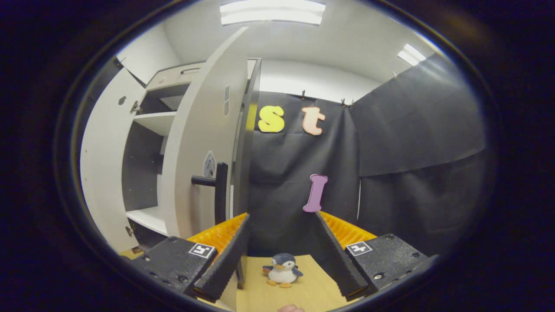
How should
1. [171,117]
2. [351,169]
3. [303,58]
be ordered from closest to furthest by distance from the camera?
[171,117] < [351,169] < [303,58]

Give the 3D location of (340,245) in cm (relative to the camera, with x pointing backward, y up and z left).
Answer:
(-7.5, -7.1, -4.5)

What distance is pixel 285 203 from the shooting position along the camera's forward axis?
84.3cm

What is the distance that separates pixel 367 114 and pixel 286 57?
1.07m

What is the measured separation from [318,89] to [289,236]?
1351 mm

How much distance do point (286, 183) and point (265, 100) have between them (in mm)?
705

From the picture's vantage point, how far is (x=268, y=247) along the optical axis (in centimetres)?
79.3

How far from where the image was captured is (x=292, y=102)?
1.00m

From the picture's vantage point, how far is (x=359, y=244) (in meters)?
0.07

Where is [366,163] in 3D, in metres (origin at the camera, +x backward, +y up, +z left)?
(-0.836, -0.030, -0.622)

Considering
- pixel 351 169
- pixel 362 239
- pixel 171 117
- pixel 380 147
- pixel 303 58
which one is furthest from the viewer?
pixel 303 58

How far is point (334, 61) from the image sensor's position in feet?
3.43

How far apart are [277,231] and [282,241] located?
0.340 feet

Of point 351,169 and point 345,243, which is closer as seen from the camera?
point 345,243

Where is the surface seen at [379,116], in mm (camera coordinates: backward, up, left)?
(-720, 333, -697)

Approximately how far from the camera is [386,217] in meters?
0.58

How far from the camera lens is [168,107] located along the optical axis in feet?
1.71

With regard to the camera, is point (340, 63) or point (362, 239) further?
point (340, 63)

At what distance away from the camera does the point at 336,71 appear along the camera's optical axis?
1.14m

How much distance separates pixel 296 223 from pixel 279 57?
175.9 centimetres

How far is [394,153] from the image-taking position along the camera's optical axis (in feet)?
2.01

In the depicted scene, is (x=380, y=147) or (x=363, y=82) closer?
(x=380, y=147)

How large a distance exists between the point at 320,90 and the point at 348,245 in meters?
1.29
